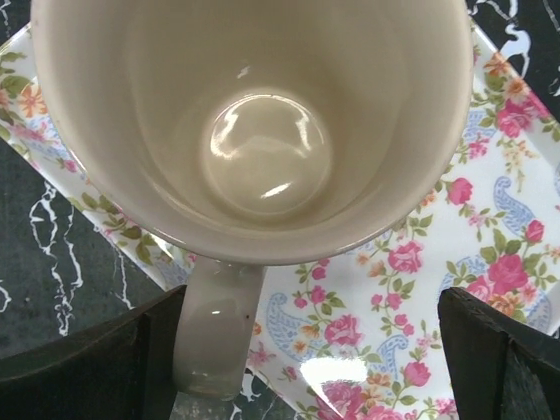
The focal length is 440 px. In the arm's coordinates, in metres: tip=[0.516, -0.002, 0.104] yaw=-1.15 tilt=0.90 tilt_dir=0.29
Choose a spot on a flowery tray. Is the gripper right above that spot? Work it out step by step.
Flowery tray: at (513, 234)
Going straight down, the gripper lands at: (297, 279)
Error right in the picture: about 0.127 m
Error up in the picture: about 0.024 m
Picture right, in the arm's axes = (cos(yaw), sin(yaw)) = (cos(-1.15), sin(-1.15)) = (0.408, -0.913)
Picture up, in the arm's axes = (-sin(yaw), cos(yaw)) = (0.913, 0.408)
Move = error right * picture right + error up * picture up = 0.127 * (0.408, -0.913) + 0.024 * (0.913, 0.408) = (0.074, -0.106) m
Goal = tip + move = (0.516, -0.002) + (0.074, -0.106) = (0.590, -0.108) m
Length of the move = sqrt(0.074^2 + (-0.106)^2) = 0.129 m
Lined up (within 0.02 m)? 0.129 >= 0.02, so no
